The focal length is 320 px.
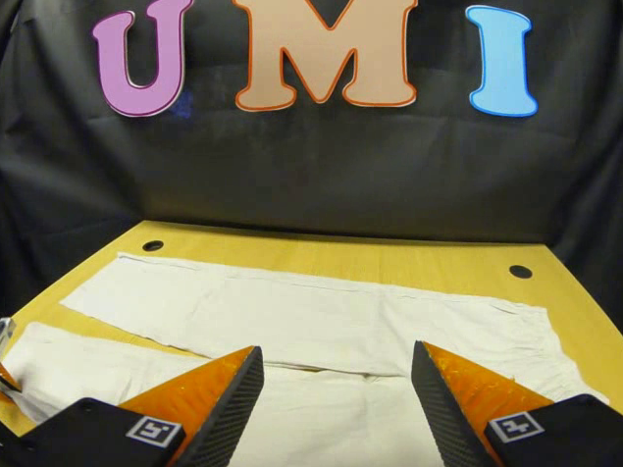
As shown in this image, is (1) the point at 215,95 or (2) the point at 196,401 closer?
(2) the point at 196,401

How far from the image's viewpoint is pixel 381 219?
2.170ft

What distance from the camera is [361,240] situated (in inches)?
26.84

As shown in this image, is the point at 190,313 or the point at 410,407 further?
the point at 190,313

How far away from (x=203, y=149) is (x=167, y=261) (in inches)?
10.67

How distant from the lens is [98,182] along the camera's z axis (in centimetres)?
64.1

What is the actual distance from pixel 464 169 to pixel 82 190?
34.94 inches

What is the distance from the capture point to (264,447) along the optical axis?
0.254m

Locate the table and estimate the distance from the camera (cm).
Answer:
(335,249), 64.9 cm

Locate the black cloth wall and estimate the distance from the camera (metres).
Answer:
[335, 171], 0.618 metres

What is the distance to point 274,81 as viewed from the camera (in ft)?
1.705

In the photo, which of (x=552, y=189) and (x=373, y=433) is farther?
(x=552, y=189)

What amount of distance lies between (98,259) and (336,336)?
0.551m

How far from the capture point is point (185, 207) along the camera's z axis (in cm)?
69.0

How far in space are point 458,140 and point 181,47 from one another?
0.598 meters

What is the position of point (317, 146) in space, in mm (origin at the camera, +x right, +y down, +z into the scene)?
(10, -193, 594)

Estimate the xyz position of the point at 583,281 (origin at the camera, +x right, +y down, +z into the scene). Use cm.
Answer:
(73.3, 16.2, 60.7)

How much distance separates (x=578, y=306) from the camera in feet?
1.311

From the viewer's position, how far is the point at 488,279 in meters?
0.511

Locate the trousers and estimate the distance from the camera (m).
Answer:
[315,318], 0.449 m
